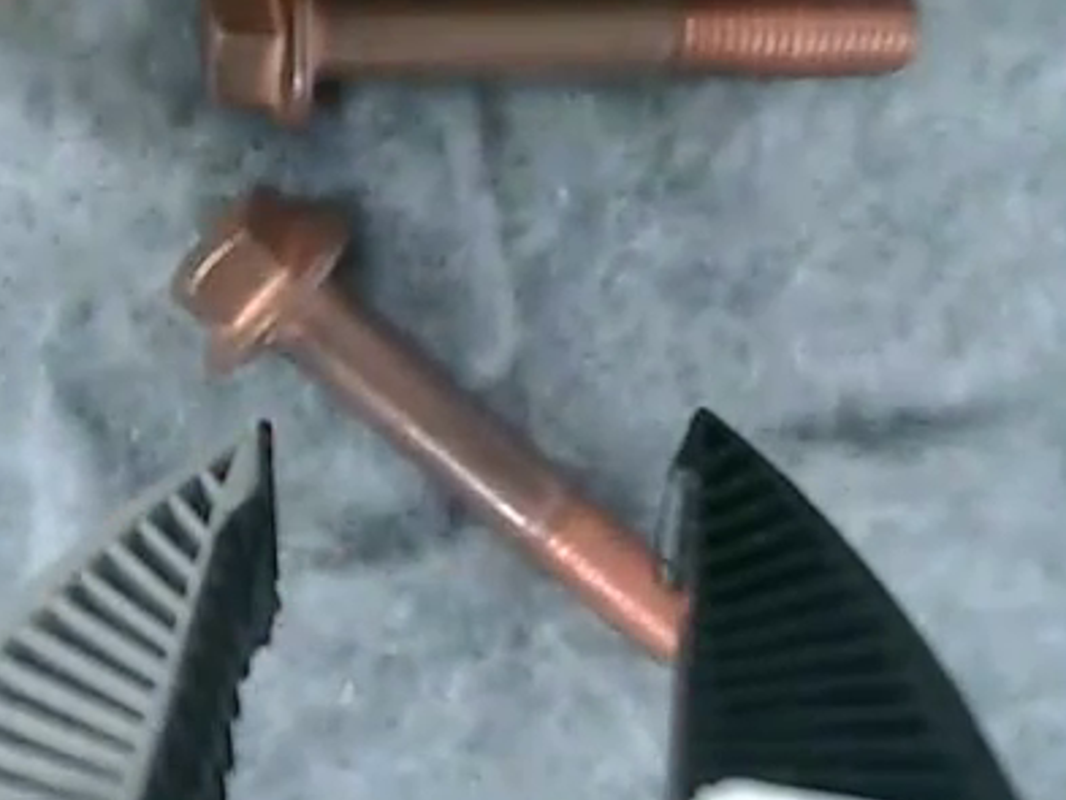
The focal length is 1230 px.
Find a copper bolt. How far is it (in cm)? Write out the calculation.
Position in the image: (278, 33)
Endpoints: (204, 31), (918, 31)
Size in the image = 918 - 204 = 714 px
Real size ≈ 8.1 cm
Depth = focal length * real size / size in the image = 1230 * 8.1 / 714 = 14.0 cm
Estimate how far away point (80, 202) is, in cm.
13.8
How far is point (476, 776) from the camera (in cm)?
15.5
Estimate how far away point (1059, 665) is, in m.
0.17
